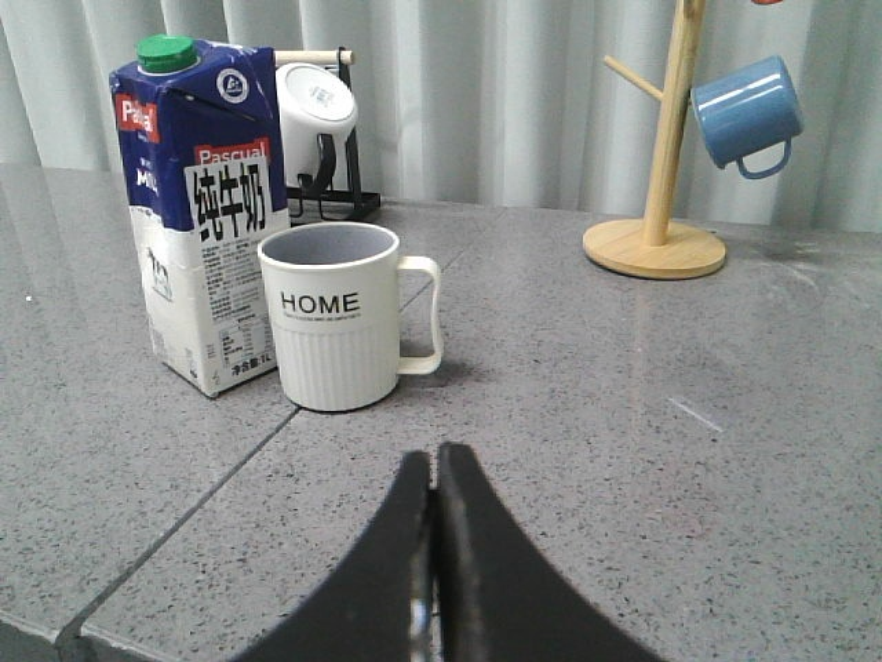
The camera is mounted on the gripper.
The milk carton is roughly 0.09 metres across.
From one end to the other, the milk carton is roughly 0.20 metres.
